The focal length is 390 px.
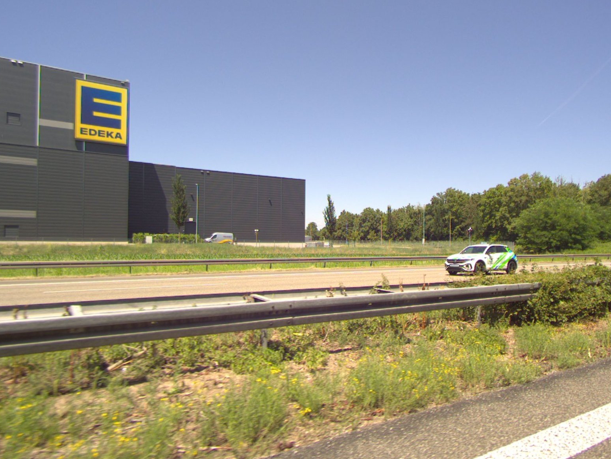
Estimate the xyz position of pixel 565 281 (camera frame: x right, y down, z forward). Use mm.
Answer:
(4975, 949, 7305)

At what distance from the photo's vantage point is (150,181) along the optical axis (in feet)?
254

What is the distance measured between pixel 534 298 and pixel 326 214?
2525 inches

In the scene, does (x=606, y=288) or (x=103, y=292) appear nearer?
(x=606, y=288)

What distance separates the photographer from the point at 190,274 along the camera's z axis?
18.5m

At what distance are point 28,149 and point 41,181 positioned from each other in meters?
5.12

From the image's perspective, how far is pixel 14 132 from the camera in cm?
6240

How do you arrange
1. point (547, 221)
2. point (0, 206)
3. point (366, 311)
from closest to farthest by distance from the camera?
point (366, 311), point (0, 206), point (547, 221)

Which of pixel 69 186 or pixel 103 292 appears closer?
pixel 103 292

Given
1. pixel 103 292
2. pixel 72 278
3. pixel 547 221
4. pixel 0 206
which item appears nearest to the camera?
pixel 103 292

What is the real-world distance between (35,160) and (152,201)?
65.9 feet

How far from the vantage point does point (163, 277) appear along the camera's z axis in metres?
16.8

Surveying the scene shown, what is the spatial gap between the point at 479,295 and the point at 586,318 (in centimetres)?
313

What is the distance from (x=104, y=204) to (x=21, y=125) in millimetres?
16523

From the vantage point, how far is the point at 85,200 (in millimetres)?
66937

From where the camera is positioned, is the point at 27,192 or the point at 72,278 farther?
the point at 27,192

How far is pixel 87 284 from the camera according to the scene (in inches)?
538

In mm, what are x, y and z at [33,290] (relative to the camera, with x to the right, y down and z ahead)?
(-8398, 1805, 12101)

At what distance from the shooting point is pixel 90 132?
67120 millimetres

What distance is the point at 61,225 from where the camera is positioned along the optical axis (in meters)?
65.1

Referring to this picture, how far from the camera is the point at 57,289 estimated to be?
1212cm

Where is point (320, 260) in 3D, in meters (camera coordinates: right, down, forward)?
(1.19, 2.45, 31.47)

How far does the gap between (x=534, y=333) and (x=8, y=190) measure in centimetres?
7567
